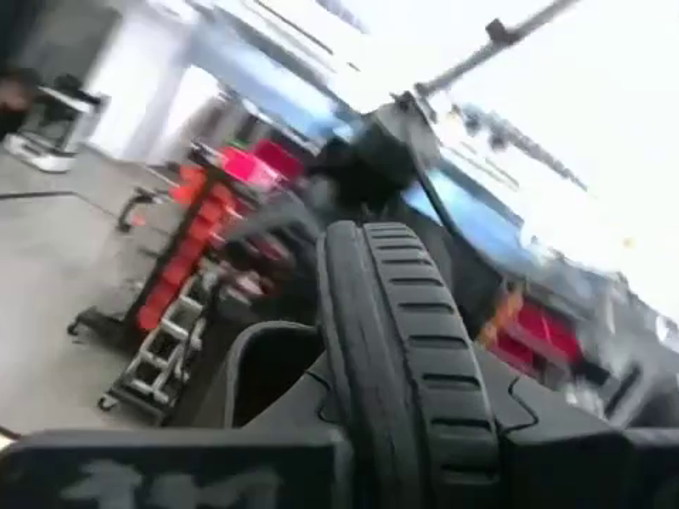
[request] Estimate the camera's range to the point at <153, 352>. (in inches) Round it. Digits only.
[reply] 86
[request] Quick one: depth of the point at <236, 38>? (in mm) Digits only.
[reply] 4783
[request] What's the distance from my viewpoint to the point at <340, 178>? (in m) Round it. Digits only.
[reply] 0.34
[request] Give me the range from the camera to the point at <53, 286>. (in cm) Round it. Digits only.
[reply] 278
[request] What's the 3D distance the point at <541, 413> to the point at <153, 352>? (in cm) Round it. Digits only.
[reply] 236
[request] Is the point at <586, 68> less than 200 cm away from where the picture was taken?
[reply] nope
